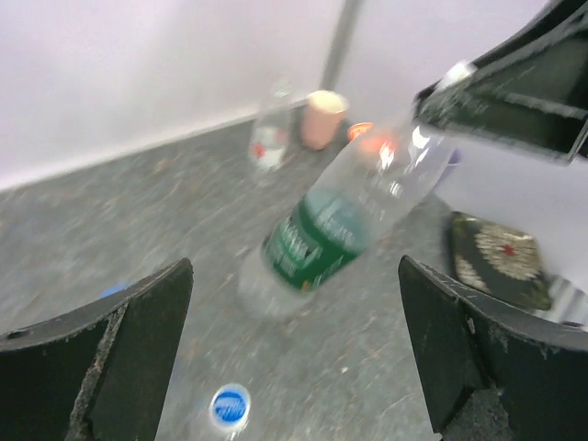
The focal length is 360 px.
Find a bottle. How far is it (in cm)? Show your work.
Position in the image: (270, 135)
Edge pixels: (254, 127), (289, 136)
Apparent span = √((289 − 254)² + (136 − 127)²) = 36 px
Real span ≈ 6.2 cm
Depth = focal length × real span ÷ apparent span = 360 × 6.2 ÷ 36 = 62.0 cm
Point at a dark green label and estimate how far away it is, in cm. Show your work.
Position in the image: (322, 236)
Edge pixels: (290, 215), (342, 267)
Apparent span = √((342 − 290)² + (267 − 215)²) = 74 px
Real span ≈ 5.2 cm
Depth = focal length × real span ÷ apparent span = 360 × 5.2 ÷ 74 = 25.3 cm
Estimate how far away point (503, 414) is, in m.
0.076
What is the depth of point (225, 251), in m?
0.605
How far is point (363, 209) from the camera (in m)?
0.229
